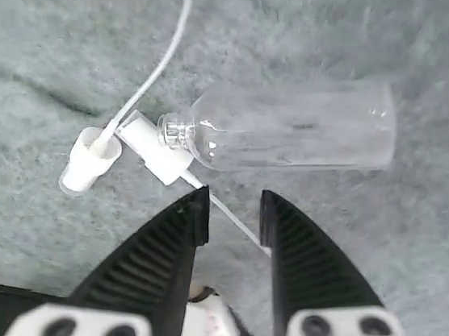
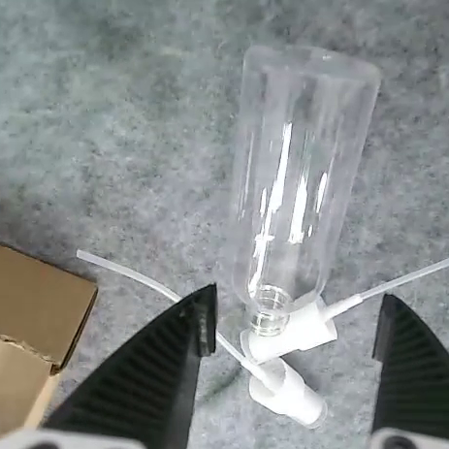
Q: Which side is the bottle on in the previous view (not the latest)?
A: right
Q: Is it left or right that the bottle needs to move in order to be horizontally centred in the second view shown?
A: left
